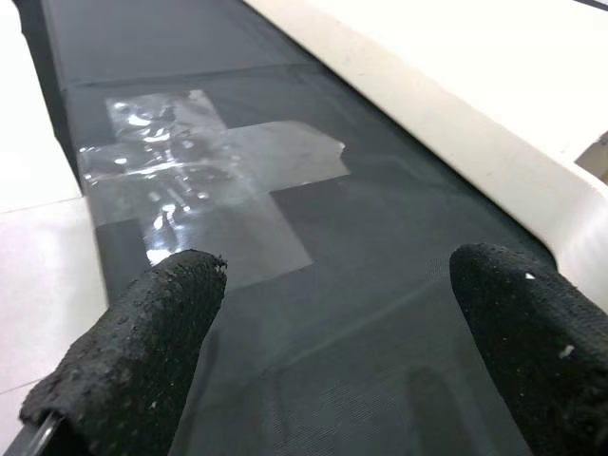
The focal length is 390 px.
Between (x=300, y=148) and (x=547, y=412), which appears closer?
(x=547, y=412)

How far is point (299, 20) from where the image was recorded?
1.096ft

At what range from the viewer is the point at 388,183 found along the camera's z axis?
21.6 centimetres

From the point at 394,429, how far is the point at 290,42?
0.34 meters

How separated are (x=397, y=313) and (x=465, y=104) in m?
0.13

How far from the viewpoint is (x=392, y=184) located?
21.6cm

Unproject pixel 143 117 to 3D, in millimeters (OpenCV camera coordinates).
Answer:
(-96, -67, 225)

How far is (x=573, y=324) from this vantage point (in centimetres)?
6.3

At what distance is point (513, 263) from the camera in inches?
3.18

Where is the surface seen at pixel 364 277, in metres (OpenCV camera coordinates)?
(0.024, 0.020, 0.165)

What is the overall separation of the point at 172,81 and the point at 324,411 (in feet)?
0.77

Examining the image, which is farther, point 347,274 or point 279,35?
point 279,35

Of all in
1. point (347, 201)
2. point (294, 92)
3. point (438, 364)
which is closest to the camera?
point (438, 364)

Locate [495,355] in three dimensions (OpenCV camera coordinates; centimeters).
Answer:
(4.0, 2.6, 8.1)

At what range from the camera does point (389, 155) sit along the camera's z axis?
9.31 inches

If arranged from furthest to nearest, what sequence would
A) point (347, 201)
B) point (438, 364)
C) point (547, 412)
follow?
point (347, 201) > point (438, 364) > point (547, 412)

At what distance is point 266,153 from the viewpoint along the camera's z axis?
8.59 inches

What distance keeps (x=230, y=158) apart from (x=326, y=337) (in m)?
0.12

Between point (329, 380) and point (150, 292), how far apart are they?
79 millimetres

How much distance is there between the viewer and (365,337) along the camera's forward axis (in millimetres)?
144

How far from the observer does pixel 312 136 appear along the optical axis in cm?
24.0

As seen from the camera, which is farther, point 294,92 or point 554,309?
point 294,92

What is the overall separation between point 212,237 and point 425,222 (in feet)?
0.35
